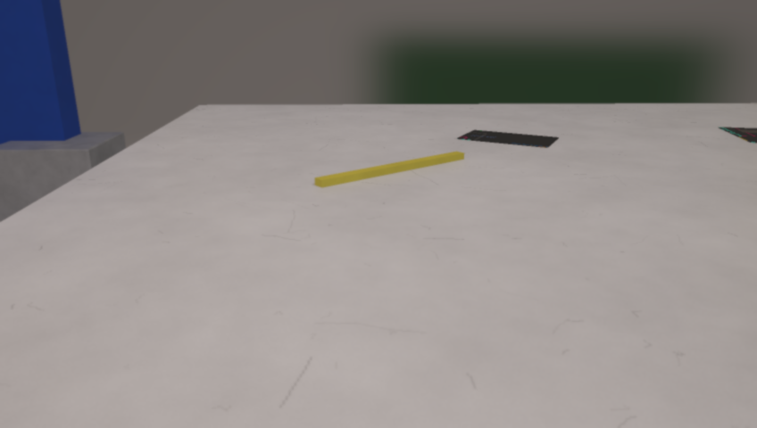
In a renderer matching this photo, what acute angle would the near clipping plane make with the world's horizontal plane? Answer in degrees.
72
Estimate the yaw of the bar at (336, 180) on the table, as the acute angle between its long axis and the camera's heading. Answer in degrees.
51
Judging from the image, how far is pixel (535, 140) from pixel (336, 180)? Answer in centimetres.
23.7
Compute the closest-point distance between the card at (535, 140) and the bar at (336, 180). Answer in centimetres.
7.5
